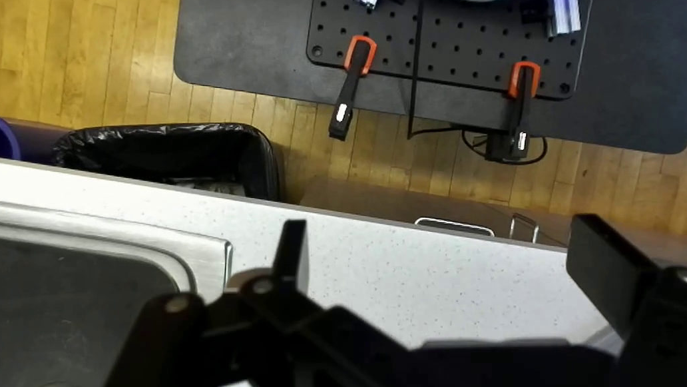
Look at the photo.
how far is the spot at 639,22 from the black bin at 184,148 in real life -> approx. 71.8cm
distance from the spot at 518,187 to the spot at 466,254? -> approx. 95.0cm
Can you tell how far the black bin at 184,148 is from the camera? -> approx. 88.7cm
